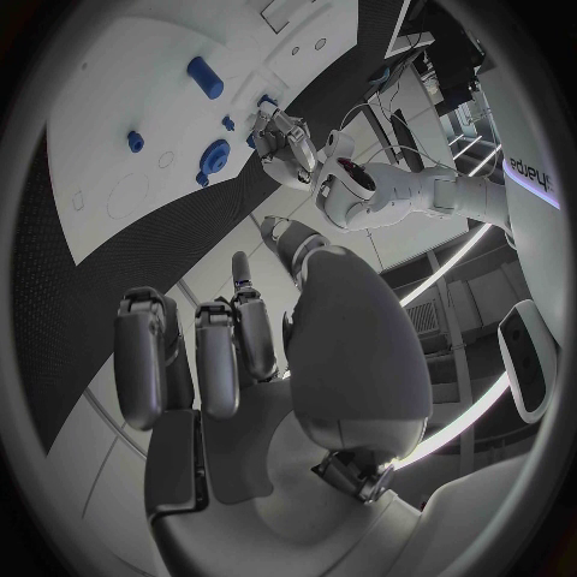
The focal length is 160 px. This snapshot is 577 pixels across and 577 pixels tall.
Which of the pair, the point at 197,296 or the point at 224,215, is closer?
the point at 224,215

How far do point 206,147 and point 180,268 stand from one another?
0.590 metres

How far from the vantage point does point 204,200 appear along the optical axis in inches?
14.84

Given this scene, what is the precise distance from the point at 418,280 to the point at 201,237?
9.945 ft

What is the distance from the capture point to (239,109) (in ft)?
0.614

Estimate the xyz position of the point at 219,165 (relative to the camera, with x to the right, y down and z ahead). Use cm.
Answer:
(-11.7, -17.9, 25.0)

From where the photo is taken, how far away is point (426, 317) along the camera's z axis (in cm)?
202.8

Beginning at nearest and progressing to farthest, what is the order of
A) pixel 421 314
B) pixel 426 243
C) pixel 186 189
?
1. pixel 186 189
2. pixel 426 243
3. pixel 421 314

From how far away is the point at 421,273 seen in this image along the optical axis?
2157 mm

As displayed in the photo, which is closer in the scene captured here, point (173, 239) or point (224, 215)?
point (173, 239)

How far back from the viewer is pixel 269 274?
1466 mm

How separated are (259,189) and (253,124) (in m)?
0.551

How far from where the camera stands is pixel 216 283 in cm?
135.6

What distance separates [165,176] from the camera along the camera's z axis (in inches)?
7.13

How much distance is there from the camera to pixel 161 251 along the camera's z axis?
14.49 inches

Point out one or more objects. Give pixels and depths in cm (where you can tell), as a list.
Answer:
- gear (215, 156): 23.0 cm
- board (108, 134)

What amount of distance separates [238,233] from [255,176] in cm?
87.4

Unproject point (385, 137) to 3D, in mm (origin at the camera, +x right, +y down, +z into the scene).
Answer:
(561, -668, 648)
